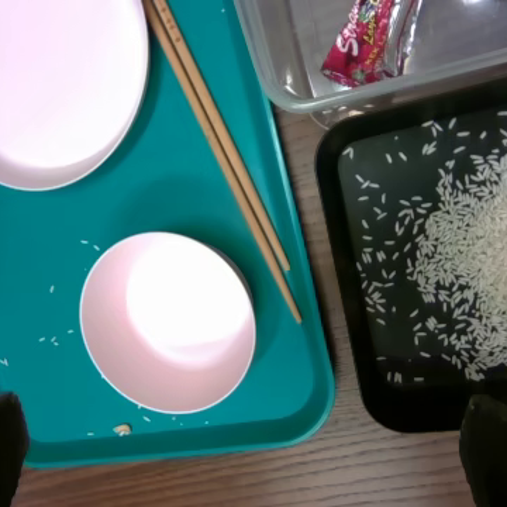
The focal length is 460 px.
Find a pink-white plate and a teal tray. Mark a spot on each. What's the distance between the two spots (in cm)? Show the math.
Pink-white plate: pixel (165, 304), depth ≈ 33.4 cm
Teal tray: pixel (6, 234), depth ≈ 36.5 cm
Offset in the image plane ≈ 14.3 cm
Depth offset = 36.5 - 33.4 = 3.1 cm
Distance = √(offset in the image plane² + depth offset²) = √(14.3² + 3.1²) = 14.6 cm
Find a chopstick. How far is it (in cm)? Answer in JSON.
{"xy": [183, 78], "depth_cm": 30.3}
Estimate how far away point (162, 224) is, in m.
0.327
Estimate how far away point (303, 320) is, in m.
0.308
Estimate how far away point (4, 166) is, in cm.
34.3
